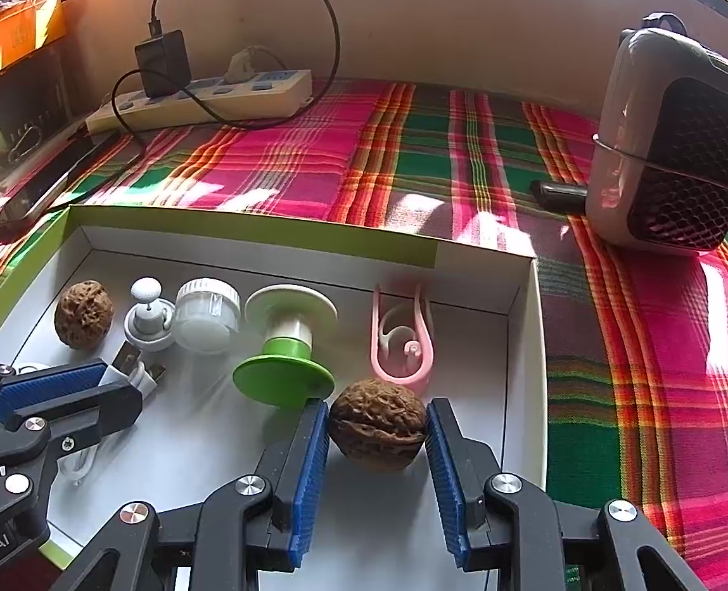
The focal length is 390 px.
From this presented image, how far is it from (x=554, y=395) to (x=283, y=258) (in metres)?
0.12

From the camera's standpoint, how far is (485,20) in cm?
31.2

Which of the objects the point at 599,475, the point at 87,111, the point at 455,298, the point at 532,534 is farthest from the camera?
the point at 87,111

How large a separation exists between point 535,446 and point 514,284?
0.07m

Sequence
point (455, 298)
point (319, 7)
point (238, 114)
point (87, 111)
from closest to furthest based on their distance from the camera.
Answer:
point (455, 298) < point (238, 114) < point (319, 7) < point (87, 111)

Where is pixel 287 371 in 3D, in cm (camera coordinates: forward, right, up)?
(11.6, -2.3, -2.3)

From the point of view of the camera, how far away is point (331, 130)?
0.29 m

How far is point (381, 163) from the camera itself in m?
0.25

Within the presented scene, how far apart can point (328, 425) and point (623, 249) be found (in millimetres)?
198

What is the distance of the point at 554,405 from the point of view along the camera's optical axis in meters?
0.13

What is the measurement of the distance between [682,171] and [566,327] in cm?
10.7

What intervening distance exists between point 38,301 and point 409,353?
0.647ft

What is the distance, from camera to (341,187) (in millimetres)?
231

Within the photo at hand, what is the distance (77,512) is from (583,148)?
1.365ft

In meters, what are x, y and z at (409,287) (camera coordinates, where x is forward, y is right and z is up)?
(0.159, 0.019, 0.003)

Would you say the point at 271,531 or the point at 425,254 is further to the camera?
the point at 425,254

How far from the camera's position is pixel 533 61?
330 millimetres

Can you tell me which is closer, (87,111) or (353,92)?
(353,92)

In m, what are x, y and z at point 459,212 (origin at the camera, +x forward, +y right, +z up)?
(0.210, 0.053, 0.047)

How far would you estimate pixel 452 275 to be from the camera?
0.491 feet

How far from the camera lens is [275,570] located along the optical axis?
64mm

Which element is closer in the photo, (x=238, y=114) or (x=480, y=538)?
(x=480, y=538)

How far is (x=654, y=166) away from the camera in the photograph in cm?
14.6
